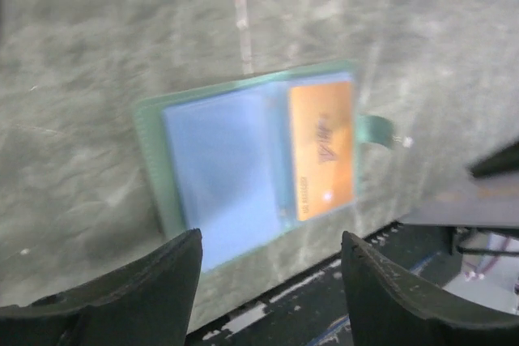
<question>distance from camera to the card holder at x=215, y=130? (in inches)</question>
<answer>7.3 in.</answer>
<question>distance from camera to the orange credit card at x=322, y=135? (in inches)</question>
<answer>9.0 in.</answer>
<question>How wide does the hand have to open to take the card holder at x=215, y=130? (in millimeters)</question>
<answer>I'd estimate 101 mm.</answer>
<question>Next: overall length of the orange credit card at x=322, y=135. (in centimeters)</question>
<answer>Approximately 8.6 cm.</answer>
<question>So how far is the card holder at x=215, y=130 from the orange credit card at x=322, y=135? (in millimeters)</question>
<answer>About 75 mm.</answer>
